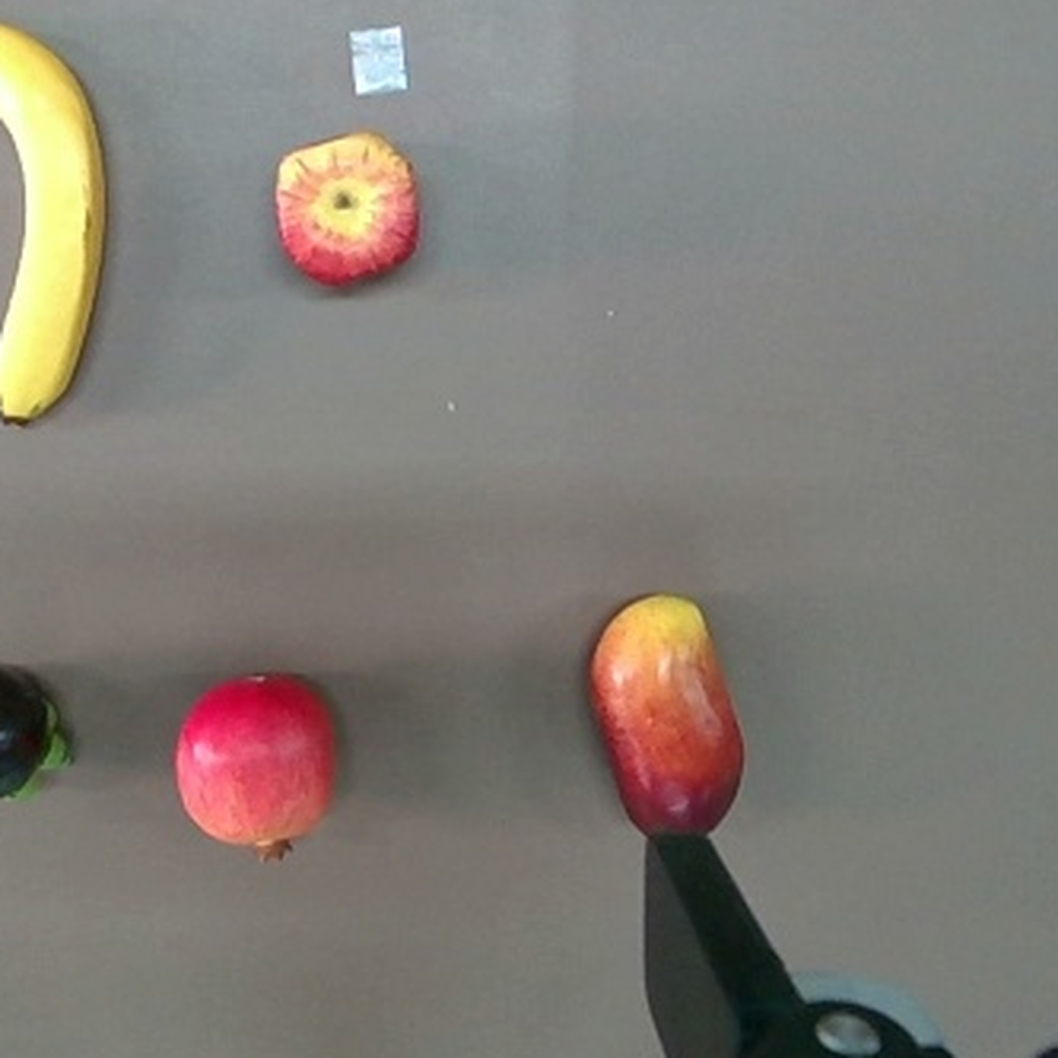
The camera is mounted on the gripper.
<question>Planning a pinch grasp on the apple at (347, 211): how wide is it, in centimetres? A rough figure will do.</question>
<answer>6</answer>
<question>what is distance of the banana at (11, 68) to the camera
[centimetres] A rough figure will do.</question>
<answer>56</answer>
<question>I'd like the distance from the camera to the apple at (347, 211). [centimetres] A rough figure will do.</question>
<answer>54</answer>
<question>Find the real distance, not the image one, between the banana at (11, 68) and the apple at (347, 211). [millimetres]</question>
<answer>168</answer>
